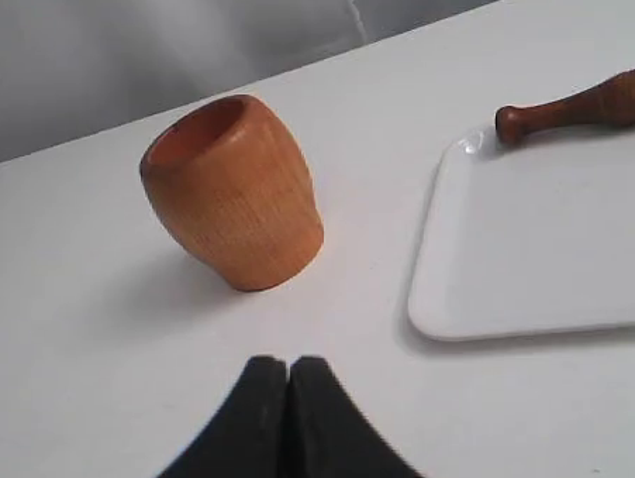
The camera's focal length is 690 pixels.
<question>Estimate how far from the lens the spot at pixel x=145, y=54 is.</question>
<answer>approximately 863 mm</answer>
<question>Where along the depth axis is the pestle at x=617, y=96, counting from the camera?</question>
<answer>approximately 436 mm</answer>
<question>In this picture, how far from the camera is the mortar at x=231, y=193?</question>
<answer>approximately 406 mm</answer>
